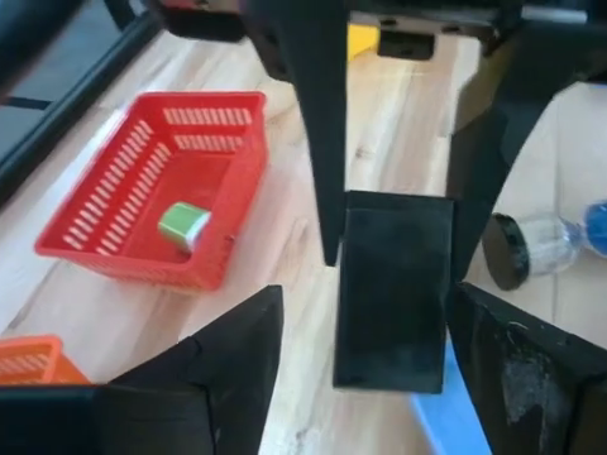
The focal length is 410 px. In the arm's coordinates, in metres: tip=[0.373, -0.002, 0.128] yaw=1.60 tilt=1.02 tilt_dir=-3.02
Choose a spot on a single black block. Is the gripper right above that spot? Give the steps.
Single black block: at (391, 283)
Where the gripper would land: (375, 329)
Error right in the picture ≈ 0.006 m
Error up in the picture ≈ 0.011 m
Picture right, in the arm's axes = (cos(yaw), sin(yaw)) = (cos(1.60), sin(1.60)) = (-0.029, 1.000)
Picture up, in the arm's axes = (-sin(yaw), cos(yaw)) = (-1.000, -0.029)
Move = error right * picture right + error up * picture up = 0.006 * (-0.029, 1.000) + 0.011 * (-1.000, -0.029) = (-0.011, 0.006) m
New position = tip + move = (0.373, -0.002) + (-0.011, 0.006) = (0.362, 0.004) m
Distance to move = sqrt((-0.011)^2 + 0.006^2) = 0.013 m
Lined up (within 0.02 m)? 0.013 < 0.02, so yes
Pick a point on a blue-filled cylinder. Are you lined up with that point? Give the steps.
Blue-filled cylinder: at (596, 233)
Where the gripper would land: (375, 329)
Error right in the picture ≈ 0.127 m
Error up in the picture ≈ 0.091 m
Picture right, in the arm's axes = (cos(yaw), sin(yaw)) = (cos(1.60), sin(1.60)) = (-0.029, 1.000)
Picture up, in the arm's axes = (-sin(yaw), cos(yaw)) = (-1.000, -0.029)
Move = error right * picture right + error up * picture up = 0.127 * (-0.029, 1.000) + 0.091 * (-1.000, -0.029) = (-0.095, 0.124) m
New position = tip + move = (0.373, -0.002) + (-0.095, 0.124) = (0.278, 0.122) m
Distance to move = sqrt((-0.095)^2 + 0.124^2) = 0.156 m
Lined up (within 0.02 m)? 0.156 >= 0.02, so no
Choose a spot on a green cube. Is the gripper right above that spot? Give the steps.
Green cube: at (182, 225)
Where the gripper would land: (375, 329)
Error right in the picture ≈ -0.128 m
Error up in the picture ≈ 0.122 m
Picture right, in the arm's axes = (cos(yaw), sin(yaw)) = (cos(1.60), sin(1.60)) = (-0.029, 1.000)
Picture up, in the arm's axes = (-sin(yaw), cos(yaw)) = (-1.000, -0.029)
Move = error right * picture right + error up * picture up = -0.128 * (-0.029, 1.000) + 0.122 * (-1.000, -0.029) = (-0.118, -0.132) m
New position = tip + move = (0.373, -0.002) + (-0.118, -0.132) = (0.255, -0.134) m
Distance to move = sqrt((-0.118)^2 + (-0.132)^2) = 0.177 m
Lined up (within 0.02 m)? 0.177 >= 0.02, so no
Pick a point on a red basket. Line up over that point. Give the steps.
Red basket: at (158, 191)
Where the gripper would land: (375, 329)
Error right in the picture ≈ -0.176 m
Error up in the picture ≈ 0.184 m
Picture right, in the arm's axes = (cos(yaw), sin(yaw)) = (cos(1.60), sin(1.60)) = (-0.029, 1.000)
Picture up, in the arm's axes = (-sin(yaw), cos(yaw)) = (-1.000, -0.029)
Move = error right * picture right + error up * picture up = -0.176 * (-0.029, 1.000) + 0.184 * (-1.000, -0.029) = (-0.179, -0.181) m
New position = tip + move = (0.373, -0.002) + (-0.179, -0.181) = (0.194, -0.183) m
Distance to move = sqrt((-0.179)^2 + (-0.181)^2) = 0.255 m
Lined up to begin with (within 0.02 m)? 0.255 >= 0.02, so no
